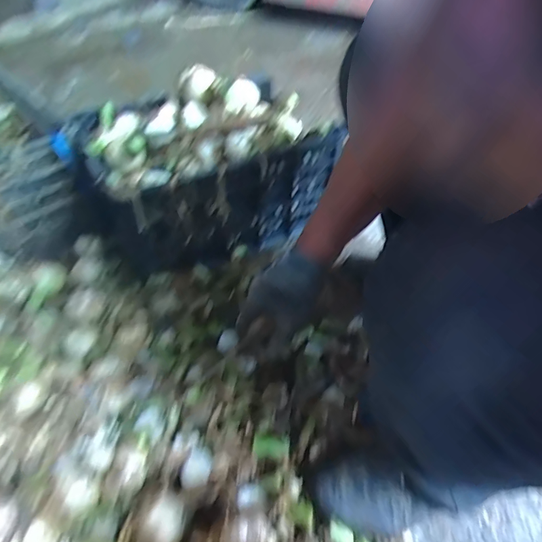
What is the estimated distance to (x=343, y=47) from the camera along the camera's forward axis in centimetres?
177.8

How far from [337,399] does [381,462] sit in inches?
4.35

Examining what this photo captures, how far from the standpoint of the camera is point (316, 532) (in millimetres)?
457

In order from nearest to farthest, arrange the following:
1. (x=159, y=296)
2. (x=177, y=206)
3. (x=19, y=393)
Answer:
(x=19, y=393)
(x=177, y=206)
(x=159, y=296)

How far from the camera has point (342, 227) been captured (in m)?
0.466

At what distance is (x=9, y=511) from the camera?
0.387 metres

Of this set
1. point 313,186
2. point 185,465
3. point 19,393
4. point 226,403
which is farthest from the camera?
point 313,186

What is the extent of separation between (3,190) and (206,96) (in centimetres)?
38.8

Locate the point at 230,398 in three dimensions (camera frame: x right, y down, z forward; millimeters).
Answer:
(-59, 183, 577)

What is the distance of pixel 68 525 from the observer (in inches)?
18.34

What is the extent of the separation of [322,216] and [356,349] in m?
0.271

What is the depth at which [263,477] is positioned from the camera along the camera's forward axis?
0.512m

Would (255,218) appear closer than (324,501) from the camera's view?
No

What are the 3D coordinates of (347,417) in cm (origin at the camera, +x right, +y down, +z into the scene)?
(10.8, 20.5, 56.3)

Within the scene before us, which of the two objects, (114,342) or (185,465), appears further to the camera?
(114,342)

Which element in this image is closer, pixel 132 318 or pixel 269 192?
pixel 132 318

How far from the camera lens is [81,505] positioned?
18.69 inches

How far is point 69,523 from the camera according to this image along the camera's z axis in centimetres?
46.6

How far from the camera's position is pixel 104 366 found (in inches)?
22.16

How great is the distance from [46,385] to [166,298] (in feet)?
0.886

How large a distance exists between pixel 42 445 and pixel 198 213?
39.1 cm

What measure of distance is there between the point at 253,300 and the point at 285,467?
22.4 centimetres

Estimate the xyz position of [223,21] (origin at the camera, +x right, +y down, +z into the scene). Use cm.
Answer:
(-25.7, -134.6, 215.8)
